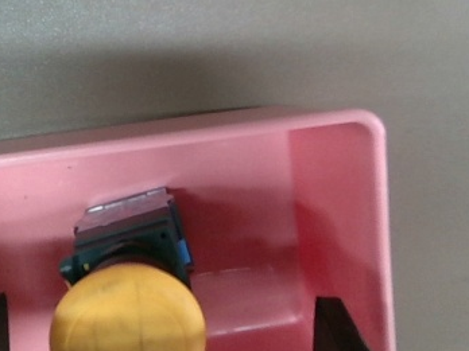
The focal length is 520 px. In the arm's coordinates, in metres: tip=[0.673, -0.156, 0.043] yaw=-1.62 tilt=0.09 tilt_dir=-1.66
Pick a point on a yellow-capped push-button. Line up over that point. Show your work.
Yellow-capped push-button: pixel (127, 338)
Where the gripper would land: (165, 309)
Offset right in the image ~ -0.010 m
Offset up in the image ~ 0.014 m (measured parallel to the ground, though from here the point appears below the landing spot)
Image right, in the arm's axes = (cos(yaw), sin(yaw)) = (cos(-1.62), sin(-1.62)) = (-0.049, -0.999)
Image up, in the arm's axes = (-sin(yaw), cos(yaw)) = (0.999, -0.049)
Move = offset right * image right + offset up * image up = -0.010 * (-0.049, -0.999) + 0.014 * (0.999, -0.049) = (0.014, 0.009) m
New position = tip + move = (0.673, -0.156) + (0.014, 0.009) = (0.687, -0.147) m
Length of the move = sqrt(0.014**2 + 0.009**2) = 0.017 m
Lined up already (within 0.02 m)? 0.017 < 0.02, so yes
